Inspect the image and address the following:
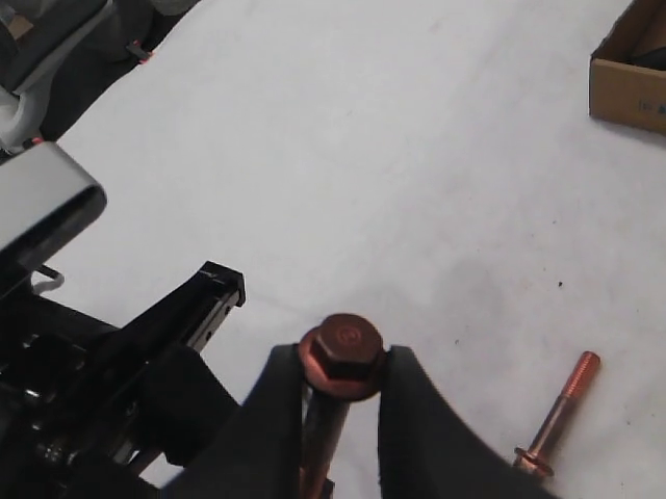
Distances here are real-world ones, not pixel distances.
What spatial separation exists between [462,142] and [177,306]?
10.40 inches

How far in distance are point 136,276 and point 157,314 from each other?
0.948 feet

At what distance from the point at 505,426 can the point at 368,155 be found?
0.208 m

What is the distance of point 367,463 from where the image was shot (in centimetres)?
28.6

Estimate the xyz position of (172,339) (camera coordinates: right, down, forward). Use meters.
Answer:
(-0.048, 0.032, 0.147)

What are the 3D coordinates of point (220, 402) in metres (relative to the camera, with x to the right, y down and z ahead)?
(-0.033, 0.049, 0.144)

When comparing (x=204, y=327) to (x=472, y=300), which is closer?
(x=204, y=327)

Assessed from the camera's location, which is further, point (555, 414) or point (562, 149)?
point (562, 149)

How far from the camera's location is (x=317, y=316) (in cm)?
34.0

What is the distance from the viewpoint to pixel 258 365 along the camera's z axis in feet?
1.111

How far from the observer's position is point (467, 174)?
13.76 inches

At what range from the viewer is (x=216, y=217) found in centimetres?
41.3

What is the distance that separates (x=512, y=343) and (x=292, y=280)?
0.151 m

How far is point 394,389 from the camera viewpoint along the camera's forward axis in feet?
0.308

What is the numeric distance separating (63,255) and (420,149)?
32.4 centimetres

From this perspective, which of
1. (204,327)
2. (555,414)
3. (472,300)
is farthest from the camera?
(472,300)

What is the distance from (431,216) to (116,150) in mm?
328

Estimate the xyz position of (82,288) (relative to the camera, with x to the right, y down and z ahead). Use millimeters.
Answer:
(-214, 51, 429)

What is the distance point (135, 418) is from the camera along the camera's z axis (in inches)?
5.43

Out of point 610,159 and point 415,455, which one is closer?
point 415,455

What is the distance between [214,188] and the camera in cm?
43.0

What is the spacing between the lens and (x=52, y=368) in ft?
0.454

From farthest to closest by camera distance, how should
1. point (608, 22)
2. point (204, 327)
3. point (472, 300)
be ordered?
1. point (608, 22)
2. point (472, 300)
3. point (204, 327)
